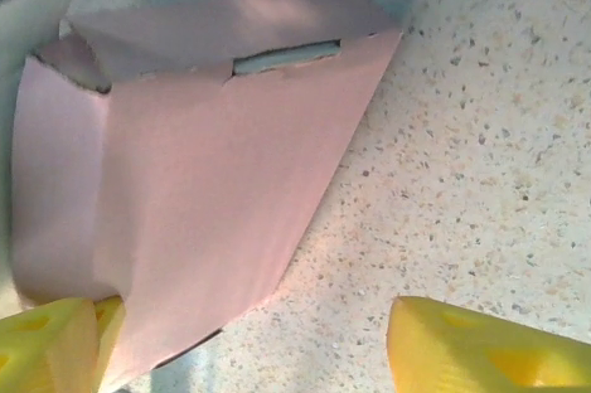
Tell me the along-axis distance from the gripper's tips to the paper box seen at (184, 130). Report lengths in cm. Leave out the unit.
6.8
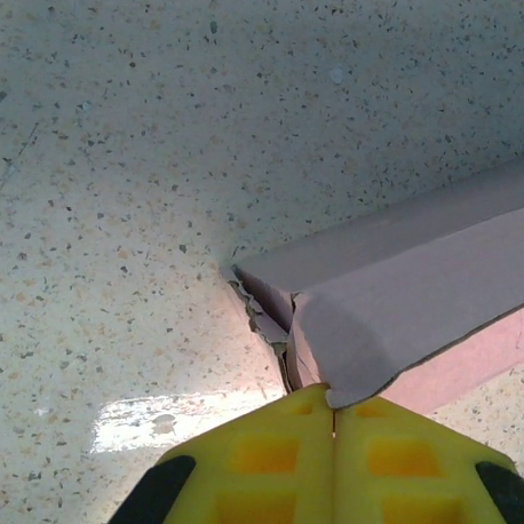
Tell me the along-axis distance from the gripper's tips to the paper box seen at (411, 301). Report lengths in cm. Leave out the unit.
1.0
